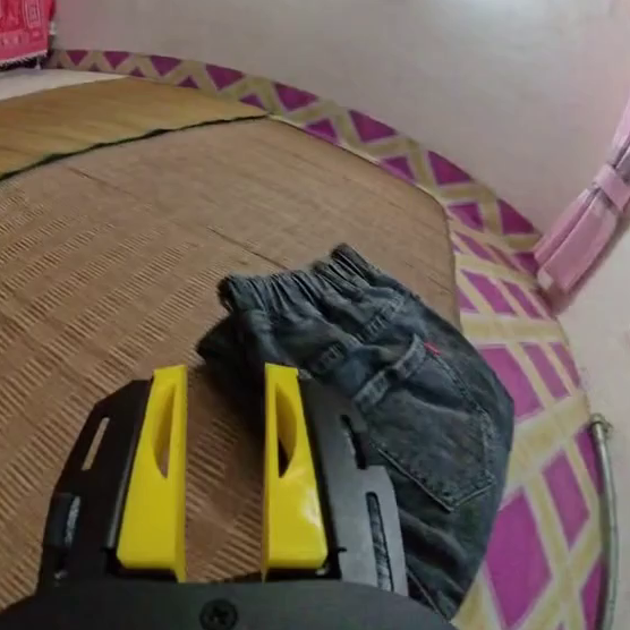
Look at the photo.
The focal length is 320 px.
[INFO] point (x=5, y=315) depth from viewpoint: 0.238 m
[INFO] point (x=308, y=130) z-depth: 1.548 m
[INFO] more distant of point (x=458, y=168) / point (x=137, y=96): point (x=458, y=168)
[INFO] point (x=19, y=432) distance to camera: 0.176 m
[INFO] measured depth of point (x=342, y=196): 0.914 m
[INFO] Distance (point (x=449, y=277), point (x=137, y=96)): 1.402 m
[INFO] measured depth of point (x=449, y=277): 0.848 m
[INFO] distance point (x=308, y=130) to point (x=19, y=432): 1.739 m
